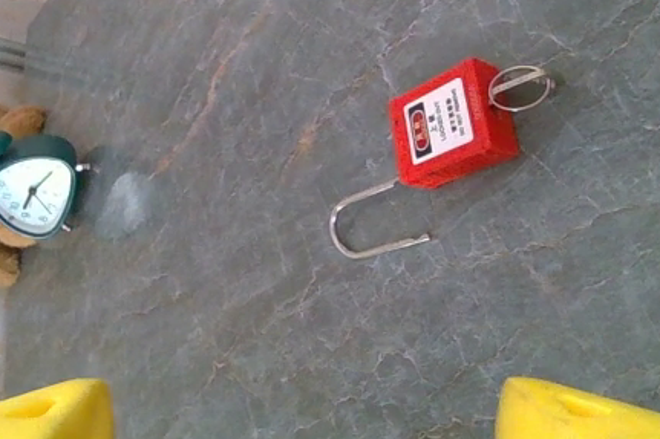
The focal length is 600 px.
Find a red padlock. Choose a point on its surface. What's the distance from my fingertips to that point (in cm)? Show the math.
Where the fingertips would meet: pixel (305, 408), depth ~ 9.3 cm
Red padlock: pixel (452, 123), depth ~ 23.2 cm
Forward = object depth - fingertip depth = 23.2 - 9.3 = 13.9 cm
Right of the fingertips ~ 5.8 cm
Down from the fingertips ~ -5.9 cm
Straight-line distance = sqrt(forward**2 + right**2 + down**2) = sqrt(13.9**2 + 5.8**2 + (-5.9)**2) = 16.2 cm
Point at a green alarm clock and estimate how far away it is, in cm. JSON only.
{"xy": [29, 187], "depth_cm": 54.1}
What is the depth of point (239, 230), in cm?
36.7
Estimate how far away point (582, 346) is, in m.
0.204
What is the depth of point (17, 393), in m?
0.641
